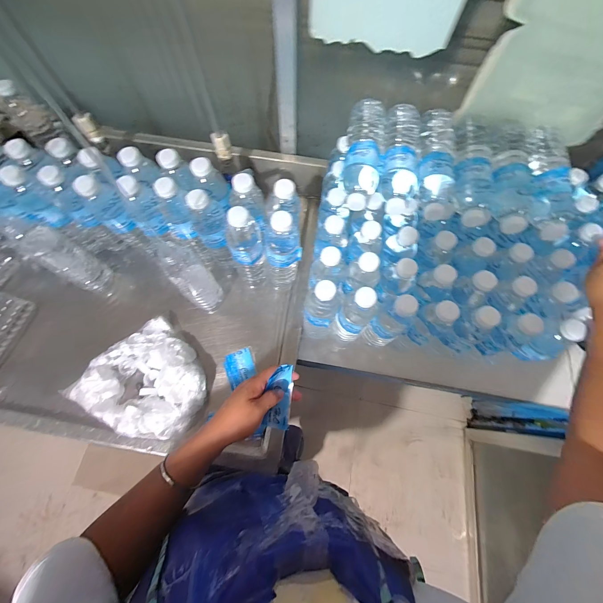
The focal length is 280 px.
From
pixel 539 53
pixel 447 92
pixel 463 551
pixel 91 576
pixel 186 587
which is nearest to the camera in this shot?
pixel 186 587

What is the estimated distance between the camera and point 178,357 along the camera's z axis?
20.27 inches

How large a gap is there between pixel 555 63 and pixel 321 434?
1.341 m

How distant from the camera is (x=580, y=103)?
44.9cm

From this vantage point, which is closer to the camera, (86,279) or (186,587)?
(186,587)

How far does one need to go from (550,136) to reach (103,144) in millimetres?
813

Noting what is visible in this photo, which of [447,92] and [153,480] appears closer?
[153,480]

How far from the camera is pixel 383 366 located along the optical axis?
597mm

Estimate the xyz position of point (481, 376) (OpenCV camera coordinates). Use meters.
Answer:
(0.374, 0.155, 0.572)

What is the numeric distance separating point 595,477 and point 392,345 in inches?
13.41

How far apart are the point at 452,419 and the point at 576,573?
125.2cm

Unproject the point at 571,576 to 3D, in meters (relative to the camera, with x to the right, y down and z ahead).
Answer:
(0.210, 0.213, 0.214)

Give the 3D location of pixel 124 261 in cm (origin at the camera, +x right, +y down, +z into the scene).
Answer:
(-42.6, -9.7, 66.2)

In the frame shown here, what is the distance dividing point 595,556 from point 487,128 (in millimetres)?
588

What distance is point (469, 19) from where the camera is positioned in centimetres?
55.2

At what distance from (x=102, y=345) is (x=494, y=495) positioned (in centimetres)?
155.8

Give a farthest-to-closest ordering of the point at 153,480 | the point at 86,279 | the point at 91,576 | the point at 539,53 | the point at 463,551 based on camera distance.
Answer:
the point at 463,551 > the point at 86,279 > the point at 539,53 > the point at 153,480 > the point at 91,576

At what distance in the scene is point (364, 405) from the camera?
129.8cm

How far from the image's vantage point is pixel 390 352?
1.950ft

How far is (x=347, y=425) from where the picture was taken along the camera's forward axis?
1283 mm

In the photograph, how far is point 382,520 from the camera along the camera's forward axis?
117.3cm

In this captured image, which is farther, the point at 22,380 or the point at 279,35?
the point at 22,380

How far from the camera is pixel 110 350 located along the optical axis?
53.1 centimetres
